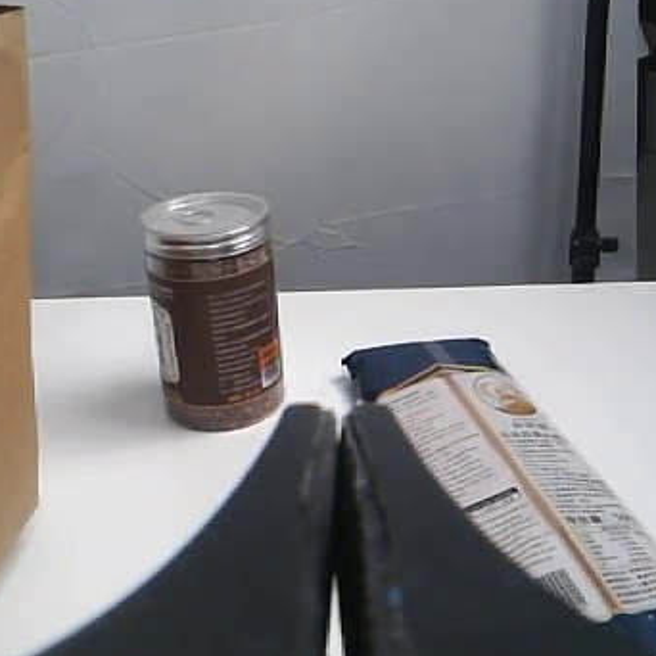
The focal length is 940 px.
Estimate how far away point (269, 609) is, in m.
0.07
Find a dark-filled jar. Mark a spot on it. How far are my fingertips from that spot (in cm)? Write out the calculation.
Where the fingertips would meet: at (336, 521), depth ≈ 12.0 cm
Dark-filled jar: at (208, 242), depth ≈ 50.5 cm
Ahead = object depth − fingertip depth = 50.5 − 12.0 = 38.5 cm
Right of the fingertips ≈ -6.4 cm
Down from the fingertips ≈ -4.1 cm
Total distance = √(ahead² + right² + down²) = √(38.5² + (-6.4)² + (-4.1)²) = 39.2 cm
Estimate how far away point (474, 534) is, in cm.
8.3
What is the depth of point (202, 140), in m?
0.94
